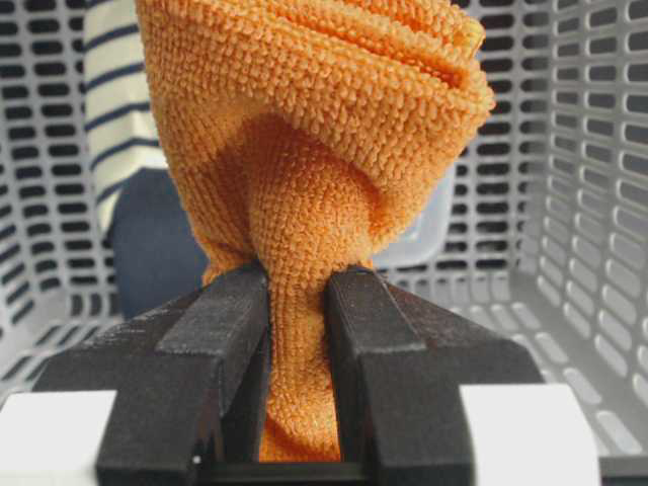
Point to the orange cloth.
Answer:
(315, 112)

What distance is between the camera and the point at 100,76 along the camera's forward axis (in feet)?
1.004

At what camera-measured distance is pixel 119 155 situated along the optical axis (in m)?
0.312

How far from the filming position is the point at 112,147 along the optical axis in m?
0.311

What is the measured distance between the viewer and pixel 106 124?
308 millimetres
